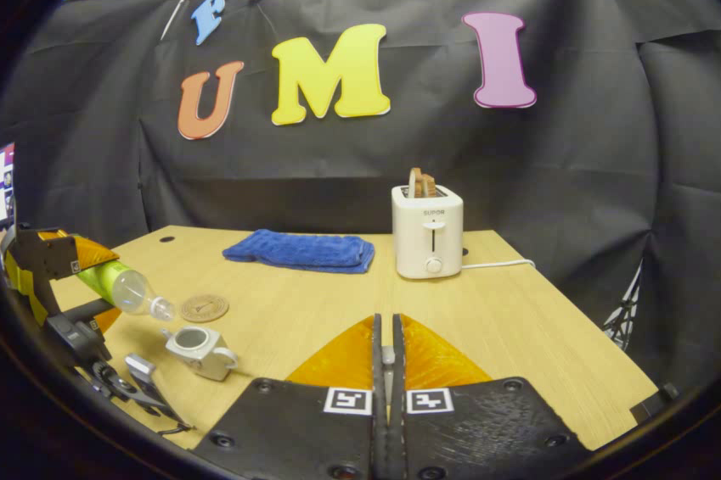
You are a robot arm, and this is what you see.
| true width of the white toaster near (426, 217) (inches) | 4.9 |
